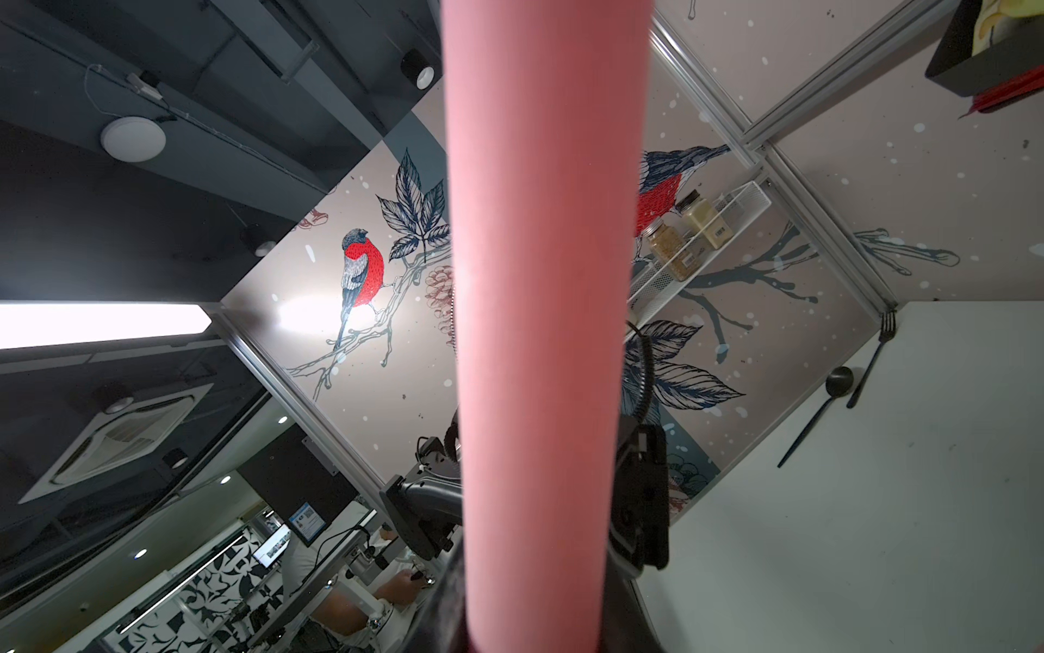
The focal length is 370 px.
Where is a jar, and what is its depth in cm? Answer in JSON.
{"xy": [672, 250], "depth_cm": 67.1}
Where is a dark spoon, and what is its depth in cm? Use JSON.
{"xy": [839, 379], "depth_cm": 64.0}
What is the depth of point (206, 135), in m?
2.04
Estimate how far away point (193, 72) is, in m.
2.20
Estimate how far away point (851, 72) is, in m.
0.50
